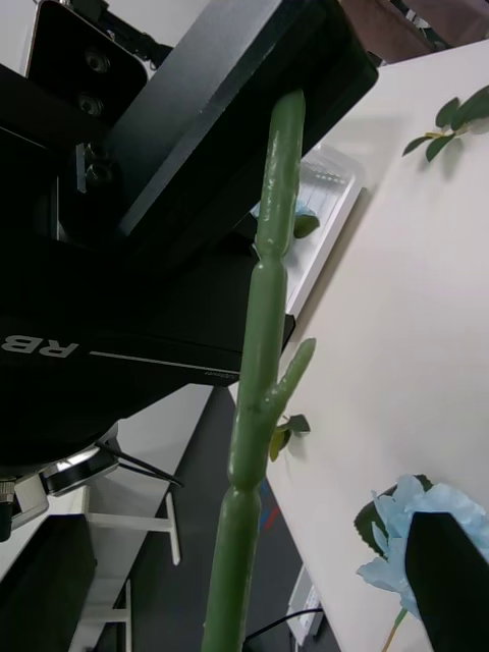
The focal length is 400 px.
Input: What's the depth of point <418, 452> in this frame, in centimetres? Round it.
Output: It's about 45 cm away.
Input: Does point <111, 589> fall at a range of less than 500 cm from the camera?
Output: yes
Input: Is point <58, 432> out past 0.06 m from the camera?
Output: yes
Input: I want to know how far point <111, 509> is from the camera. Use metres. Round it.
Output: I'd estimate 3.19 m.
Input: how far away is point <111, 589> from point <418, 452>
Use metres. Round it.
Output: About 4.05 m apart.
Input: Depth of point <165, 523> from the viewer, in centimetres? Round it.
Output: 298 cm.
